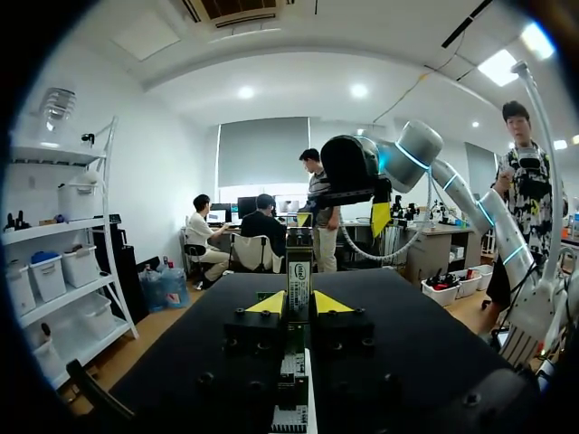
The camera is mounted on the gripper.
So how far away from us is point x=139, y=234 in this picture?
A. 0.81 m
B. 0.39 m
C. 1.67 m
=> C. 1.67 m
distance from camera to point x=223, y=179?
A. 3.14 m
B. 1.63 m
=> A. 3.14 m
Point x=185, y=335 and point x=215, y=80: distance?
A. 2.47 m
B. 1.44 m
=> A. 2.47 m
